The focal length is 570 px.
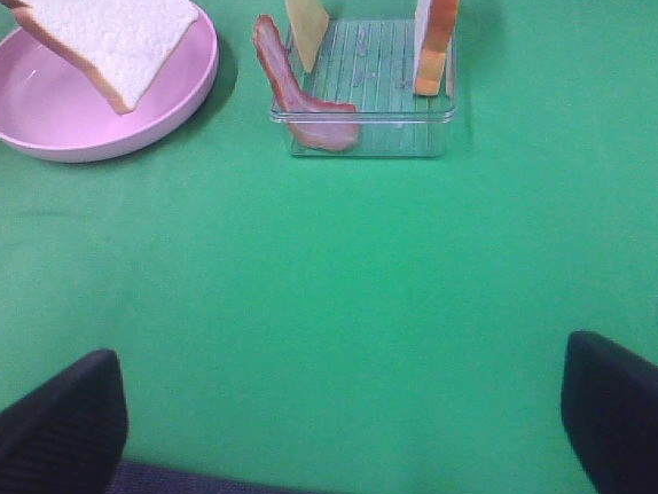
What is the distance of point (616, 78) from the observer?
0.45 m

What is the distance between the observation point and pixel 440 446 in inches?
12.37

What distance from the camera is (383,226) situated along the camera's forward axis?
1.308 ft

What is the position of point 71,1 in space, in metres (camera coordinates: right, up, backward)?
(-0.183, 0.175, -0.410)

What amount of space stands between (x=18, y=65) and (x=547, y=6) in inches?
18.85

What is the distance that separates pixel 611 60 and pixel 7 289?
492mm

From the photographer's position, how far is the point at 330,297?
37.2cm

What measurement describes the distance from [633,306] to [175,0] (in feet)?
1.35

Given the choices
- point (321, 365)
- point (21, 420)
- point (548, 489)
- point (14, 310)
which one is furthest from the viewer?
point (14, 310)

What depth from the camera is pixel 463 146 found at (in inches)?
17.01

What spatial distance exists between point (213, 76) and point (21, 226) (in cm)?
19.0

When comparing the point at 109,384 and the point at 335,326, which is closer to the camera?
the point at 109,384

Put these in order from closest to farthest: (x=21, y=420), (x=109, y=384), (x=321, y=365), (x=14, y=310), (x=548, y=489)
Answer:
(x=21, y=420) → (x=109, y=384) → (x=548, y=489) → (x=321, y=365) → (x=14, y=310)

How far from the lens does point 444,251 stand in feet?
1.25

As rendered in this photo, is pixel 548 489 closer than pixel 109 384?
No

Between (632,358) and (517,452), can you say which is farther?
(517,452)

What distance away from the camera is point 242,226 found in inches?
16.22

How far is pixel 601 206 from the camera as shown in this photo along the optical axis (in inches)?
15.28

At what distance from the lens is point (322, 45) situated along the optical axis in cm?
51.4

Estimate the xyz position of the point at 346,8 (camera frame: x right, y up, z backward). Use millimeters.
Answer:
(17, 228, -544)

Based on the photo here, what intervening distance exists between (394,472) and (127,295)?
0.682 ft

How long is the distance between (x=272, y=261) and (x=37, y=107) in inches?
10.64

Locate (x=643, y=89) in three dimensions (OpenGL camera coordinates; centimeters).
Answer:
(24.4, 12.2, -44.4)
